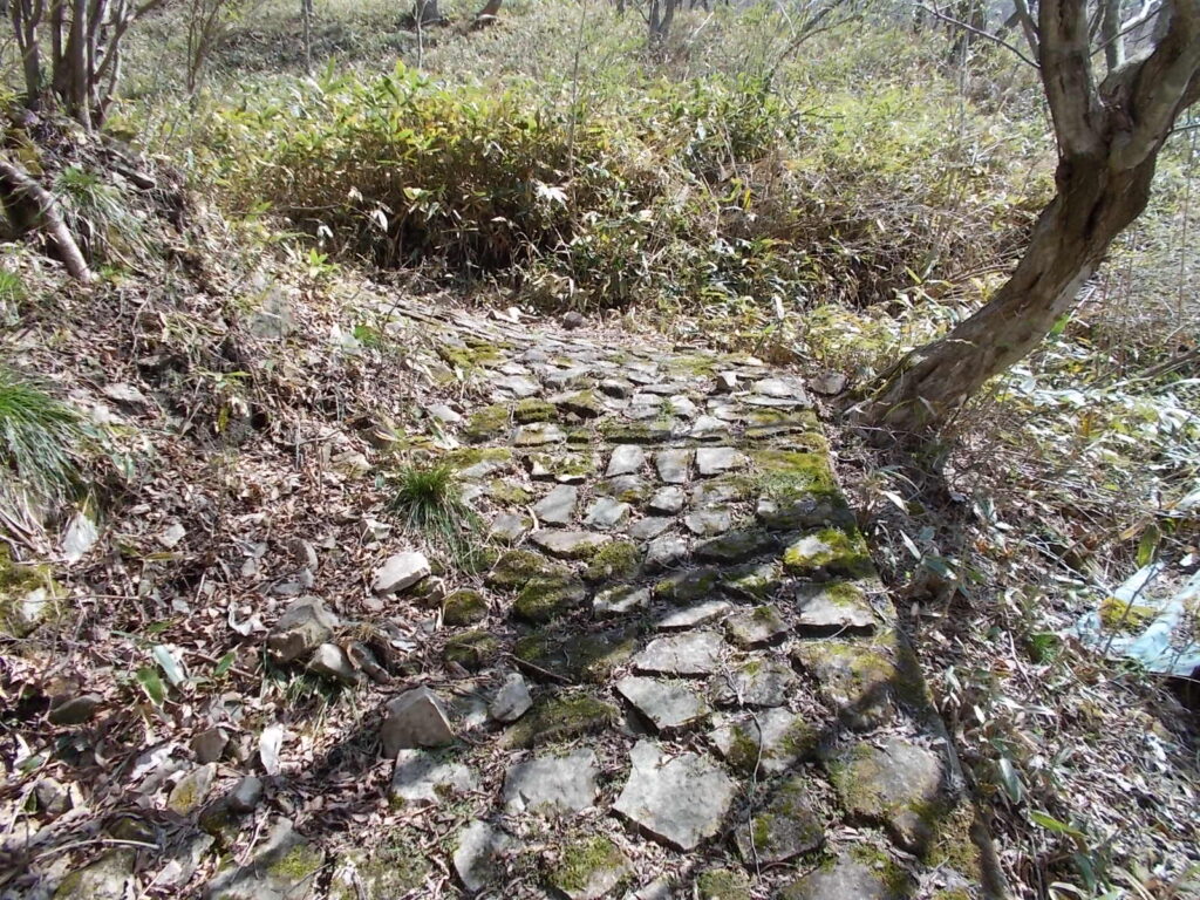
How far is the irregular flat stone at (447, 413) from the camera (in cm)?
412.0
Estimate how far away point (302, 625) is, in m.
2.420
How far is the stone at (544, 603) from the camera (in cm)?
272.8
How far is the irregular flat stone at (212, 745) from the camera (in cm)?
207.1
